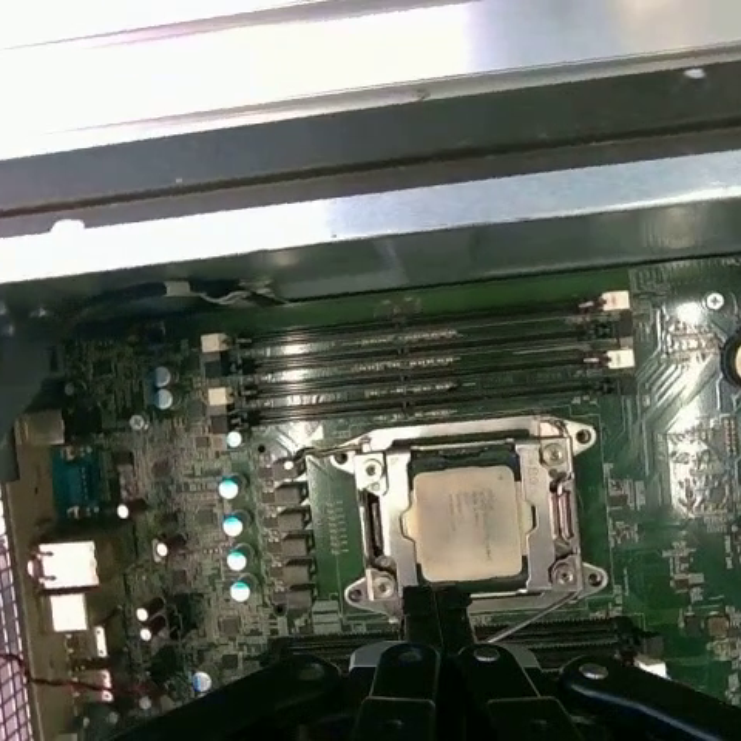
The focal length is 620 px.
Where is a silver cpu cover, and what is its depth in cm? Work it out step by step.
Position in the image: (482, 521)
Opposite edges: (361, 524), (576, 508)
Span in pixels = √((576 − 361)² + (524 − 508)²) = 216 px
Real span ≈ 8.2 cm
Depth = focal length × real span ÷ span in pixels = 620 × 8.2 ÷ 216 = 23.5 cm
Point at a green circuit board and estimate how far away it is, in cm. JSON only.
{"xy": [704, 462], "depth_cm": 23.2}
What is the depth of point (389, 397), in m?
0.239
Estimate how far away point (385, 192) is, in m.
0.090
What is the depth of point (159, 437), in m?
0.249
